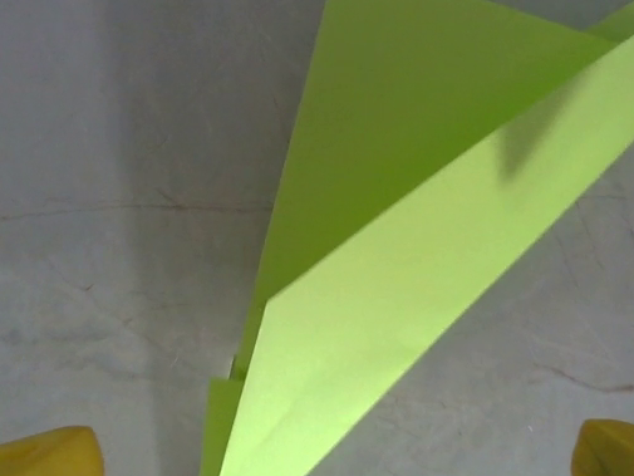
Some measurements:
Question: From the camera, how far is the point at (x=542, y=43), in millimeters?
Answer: About 102 millimeters.

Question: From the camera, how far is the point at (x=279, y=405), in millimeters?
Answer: About 111 millimeters.

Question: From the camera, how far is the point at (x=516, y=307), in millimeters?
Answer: About 123 millimeters.

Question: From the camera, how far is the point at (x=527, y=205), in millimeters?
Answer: About 102 millimeters.

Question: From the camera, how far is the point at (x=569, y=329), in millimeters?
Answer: About 122 millimeters.

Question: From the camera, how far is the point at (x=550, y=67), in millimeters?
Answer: About 102 millimeters.

